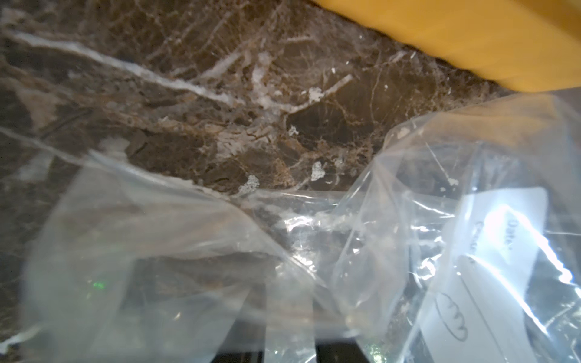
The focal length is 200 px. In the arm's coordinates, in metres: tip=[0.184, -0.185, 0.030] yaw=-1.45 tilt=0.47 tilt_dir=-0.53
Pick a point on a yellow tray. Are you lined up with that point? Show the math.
Yellow tray: at (515, 40)
Going straight down, the gripper lands at: (276, 270)
Offset right in the image: about 0.089 m
Offset up in the image: about 0.105 m
Image right, in the arm's axes = (cos(yaw), sin(yaw)) = (cos(-1.45), sin(-1.45)) = (0.121, -0.993)
Image up, in the arm's axes = (-sin(yaw), cos(yaw)) = (0.993, 0.121)
Move = offset right * image right + offset up * image up = 0.089 * (0.121, -0.993) + 0.105 * (0.993, 0.121) = (0.115, -0.076) m
Goal = tip + move = (0.184, -0.185) + (0.115, -0.076) = (0.299, -0.261) m
Distance to move = sqrt(0.115^2 + (-0.076)^2) = 0.138 m
Lined up (within 0.02 m)? 0.138 >= 0.02, so no
